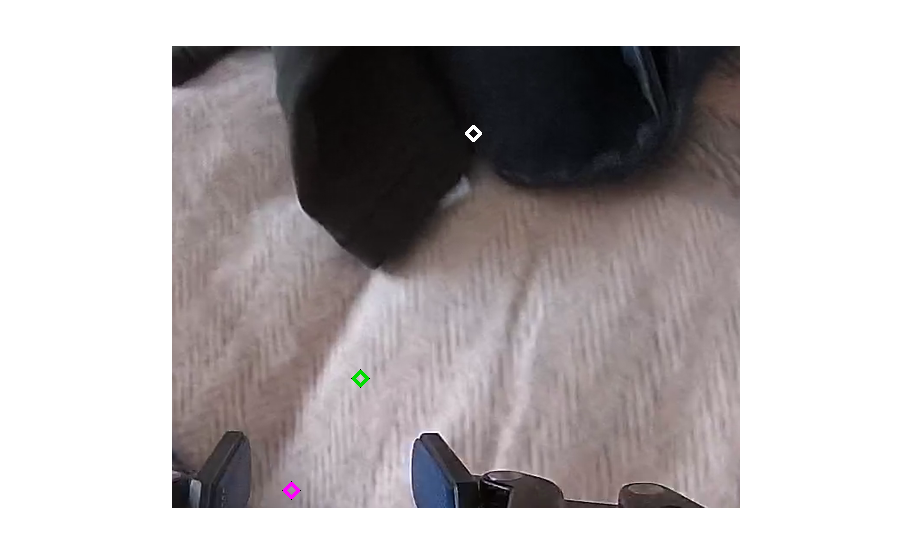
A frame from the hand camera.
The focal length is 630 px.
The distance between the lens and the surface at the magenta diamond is 23.4 centimeters.
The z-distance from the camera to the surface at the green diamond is 24.2 centimeters.
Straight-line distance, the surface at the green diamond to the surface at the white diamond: 10.5 centimeters.
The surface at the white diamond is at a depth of 25.1 centimeters.
